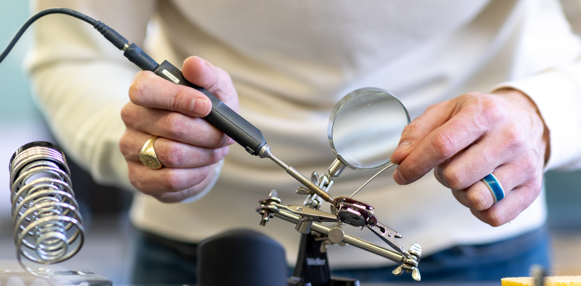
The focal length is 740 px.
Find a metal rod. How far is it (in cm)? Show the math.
Location: (346, 238)
Endpoints: (275, 212), (403, 260)
Size in the image = √((403 − 275)² + (260 − 212)²) = 137 px
True size ≈ 9.5 cm
Distance = focal length × true size ÷ size in the image = 740 × 9.5 ÷ 137 = 51.3 cm
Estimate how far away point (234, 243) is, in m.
0.513
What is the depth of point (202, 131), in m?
0.538
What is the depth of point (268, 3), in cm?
70.3
